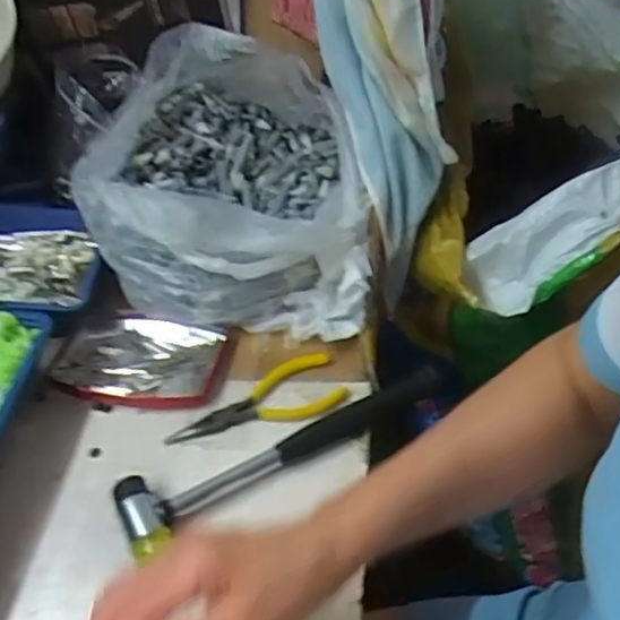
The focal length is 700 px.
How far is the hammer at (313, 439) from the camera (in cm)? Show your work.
Edge pixels: (128, 540), (431, 367)
True span parallel to the image plane: about 23.9 cm
Span in pixels = sqrt((431 - 128)^2 + (540 - 367)^2) = 349 px
Depth = focal length * true span / span in pixels = 700 * 23.9 / 349 = 47.9 cm
